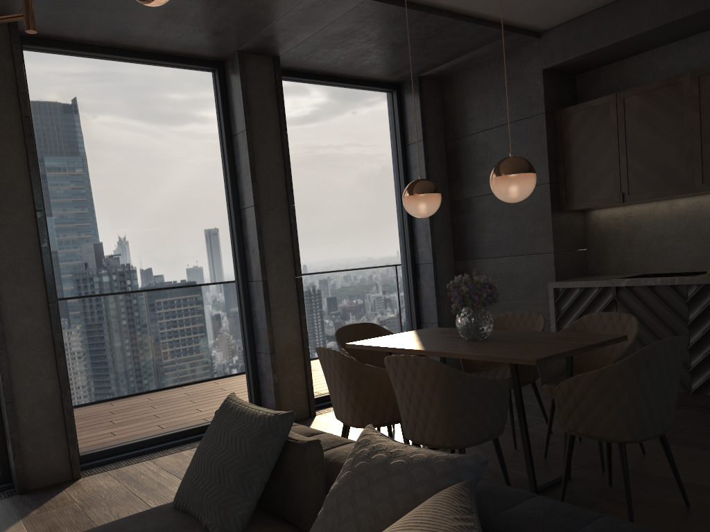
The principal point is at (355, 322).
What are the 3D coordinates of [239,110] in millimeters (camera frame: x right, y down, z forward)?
(-918, -1684, 4870)

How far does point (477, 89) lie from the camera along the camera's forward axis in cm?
576

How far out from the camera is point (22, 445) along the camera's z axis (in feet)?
13.0

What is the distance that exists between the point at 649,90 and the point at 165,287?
4.00m

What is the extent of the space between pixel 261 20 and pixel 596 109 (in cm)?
275

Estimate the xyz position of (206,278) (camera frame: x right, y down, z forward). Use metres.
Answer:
(-1.20, -0.36, 4.98)

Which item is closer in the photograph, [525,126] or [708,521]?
[708,521]

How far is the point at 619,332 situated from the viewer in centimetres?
365

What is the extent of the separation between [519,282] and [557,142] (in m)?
1.27

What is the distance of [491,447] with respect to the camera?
400 cm

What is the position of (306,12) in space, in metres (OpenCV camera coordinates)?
(-0.33, -2.12, 4.18)

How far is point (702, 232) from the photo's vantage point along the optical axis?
15.7 feet

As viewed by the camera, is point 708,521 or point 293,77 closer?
point 708,521

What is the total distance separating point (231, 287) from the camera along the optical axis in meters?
5.11

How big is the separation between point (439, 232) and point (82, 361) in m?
3.51

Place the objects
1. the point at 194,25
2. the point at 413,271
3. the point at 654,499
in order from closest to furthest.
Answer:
1. the point at 654,499
2. the point at 194,25
3. the point at 413,271

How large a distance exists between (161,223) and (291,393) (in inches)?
68.0

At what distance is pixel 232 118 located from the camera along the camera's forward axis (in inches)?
196

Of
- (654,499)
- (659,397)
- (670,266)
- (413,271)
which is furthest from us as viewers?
(413,271)

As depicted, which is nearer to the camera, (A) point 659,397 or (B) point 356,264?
(A) point 659,397

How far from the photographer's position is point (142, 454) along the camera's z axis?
15.0ft

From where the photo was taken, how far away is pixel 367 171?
5.93 m

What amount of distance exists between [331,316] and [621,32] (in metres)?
3.27
